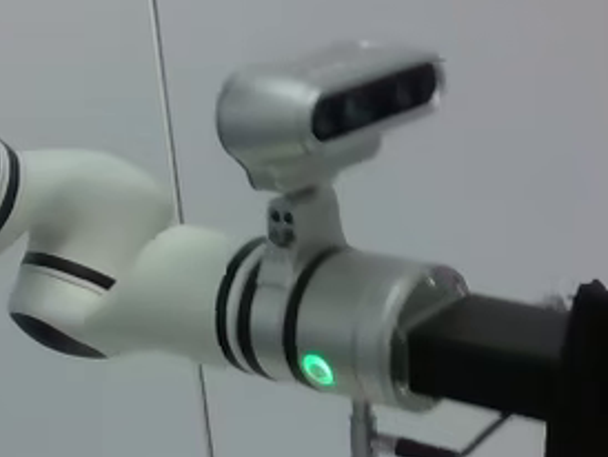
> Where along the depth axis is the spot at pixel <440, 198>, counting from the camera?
89.0 cm.
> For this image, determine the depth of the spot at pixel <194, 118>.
85.0 cm.
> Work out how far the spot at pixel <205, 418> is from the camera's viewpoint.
85.5 cm.
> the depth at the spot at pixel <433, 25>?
88.7 cm.
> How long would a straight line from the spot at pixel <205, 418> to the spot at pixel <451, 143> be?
24.0 cm.
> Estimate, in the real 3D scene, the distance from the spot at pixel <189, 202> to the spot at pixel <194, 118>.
5.3 cm.
